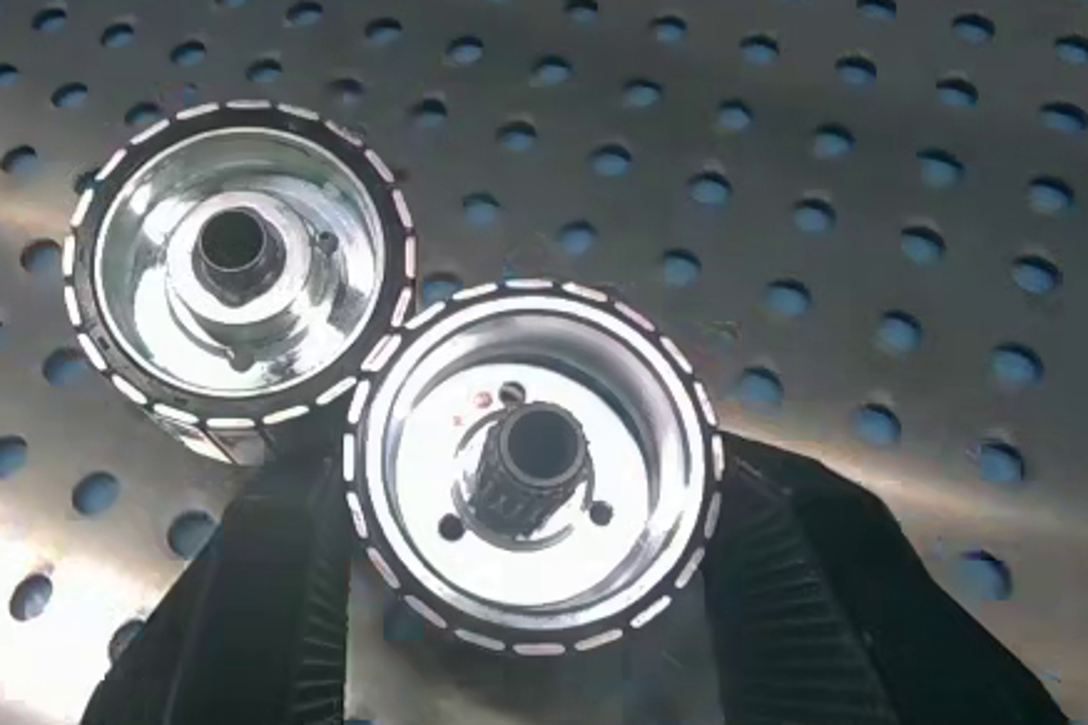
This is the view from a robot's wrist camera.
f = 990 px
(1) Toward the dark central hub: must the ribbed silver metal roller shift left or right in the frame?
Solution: Right
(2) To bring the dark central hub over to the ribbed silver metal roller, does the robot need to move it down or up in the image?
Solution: Up
